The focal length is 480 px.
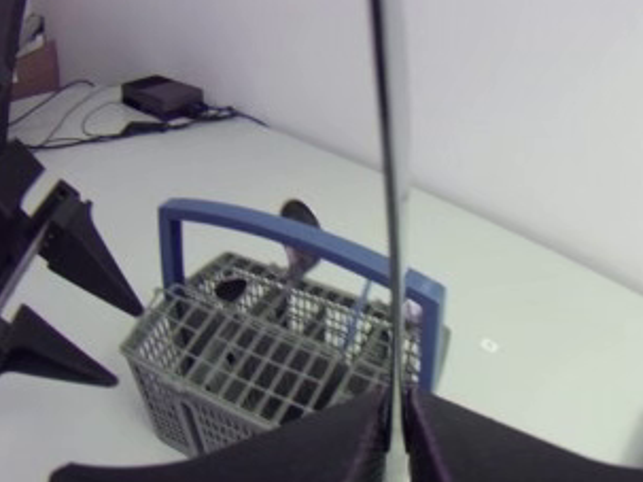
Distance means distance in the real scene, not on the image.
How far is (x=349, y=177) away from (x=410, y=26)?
0.950 ft

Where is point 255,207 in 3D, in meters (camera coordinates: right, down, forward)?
(-0.105, -0.054, 0.761)

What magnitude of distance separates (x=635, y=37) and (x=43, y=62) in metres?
2.282

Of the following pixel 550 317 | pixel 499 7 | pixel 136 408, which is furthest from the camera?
pixel 499 7

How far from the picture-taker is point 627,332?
539 mm

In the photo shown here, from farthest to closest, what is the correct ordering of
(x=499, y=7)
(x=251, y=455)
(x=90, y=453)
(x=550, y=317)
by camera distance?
(x=499, y=7) → (x=550, y=317) → (x=90, y=453) → (x=251, y=455)

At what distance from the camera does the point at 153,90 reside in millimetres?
1122

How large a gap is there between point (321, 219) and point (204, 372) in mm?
432

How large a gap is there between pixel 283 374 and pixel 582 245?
566mm

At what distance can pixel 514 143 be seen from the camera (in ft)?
2.289

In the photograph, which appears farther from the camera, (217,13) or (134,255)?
(217,13)

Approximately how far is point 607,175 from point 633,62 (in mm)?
174

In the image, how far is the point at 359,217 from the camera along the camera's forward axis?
2.456ft

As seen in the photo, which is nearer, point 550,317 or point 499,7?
point 550,317

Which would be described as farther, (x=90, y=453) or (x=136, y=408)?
(x=136, y=408)

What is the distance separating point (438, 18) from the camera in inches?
27.54

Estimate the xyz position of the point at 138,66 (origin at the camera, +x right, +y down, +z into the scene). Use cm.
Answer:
(-59.9, -55.5, 140.5)

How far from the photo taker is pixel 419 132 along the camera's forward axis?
2.664 ft

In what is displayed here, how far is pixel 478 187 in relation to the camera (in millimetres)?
772

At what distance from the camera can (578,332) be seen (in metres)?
0.540

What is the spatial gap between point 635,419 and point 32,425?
0.636 m

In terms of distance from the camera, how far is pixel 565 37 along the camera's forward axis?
57.3cm

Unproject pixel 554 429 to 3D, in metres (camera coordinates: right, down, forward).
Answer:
(0.230, 0.190, 0.416)
